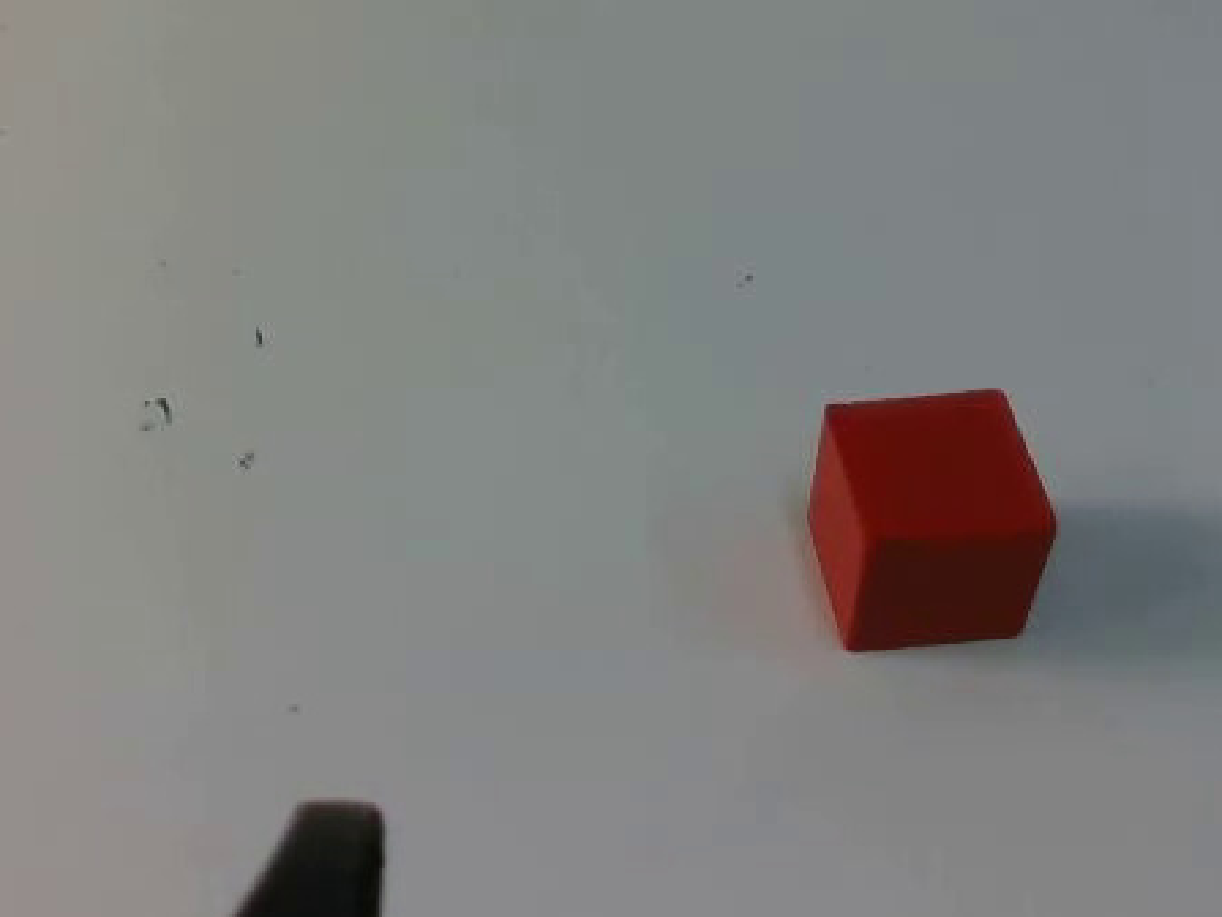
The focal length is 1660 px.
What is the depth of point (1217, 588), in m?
0.473
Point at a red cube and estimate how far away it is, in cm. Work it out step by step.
Position in the image: (928, 517)
Endpoints: (922, 397), (943, 642)
Size in pixels = sqrt((943 - 922)^2 + (642 - 397)^2) = 246 px
True size ≈ 6.8 cm
Depth = focal length * true size / size in pixels = 1660 * 6.8 / 246 = 45.9 cm
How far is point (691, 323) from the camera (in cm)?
55.6
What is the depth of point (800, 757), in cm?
44.6
